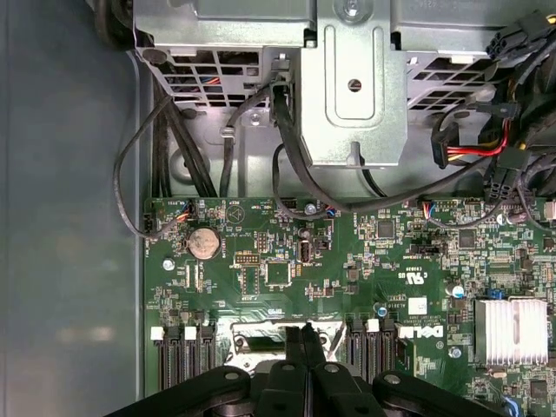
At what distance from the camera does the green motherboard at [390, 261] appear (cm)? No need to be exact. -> approximately 24 cm
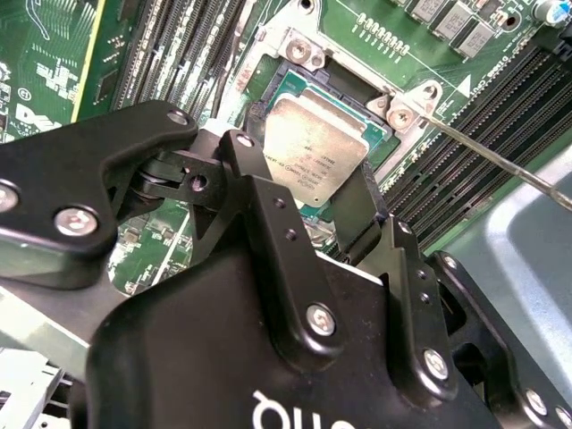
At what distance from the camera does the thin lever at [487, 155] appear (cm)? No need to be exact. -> approximately 10 cm
